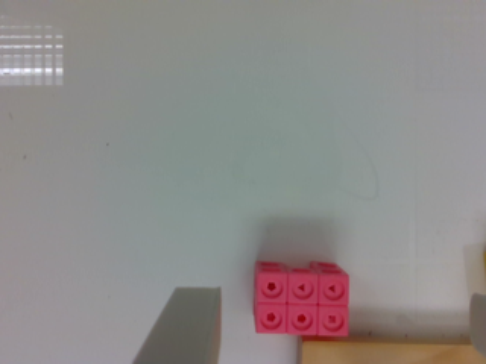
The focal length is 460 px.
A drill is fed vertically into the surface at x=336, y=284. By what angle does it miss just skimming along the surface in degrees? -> about 80 degrees
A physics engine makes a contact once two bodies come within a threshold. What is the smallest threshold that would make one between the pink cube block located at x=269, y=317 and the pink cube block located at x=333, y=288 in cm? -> about 2 centimeters
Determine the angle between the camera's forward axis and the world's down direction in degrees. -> about 1 degree
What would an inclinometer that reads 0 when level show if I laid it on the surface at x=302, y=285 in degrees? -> about 1 degree
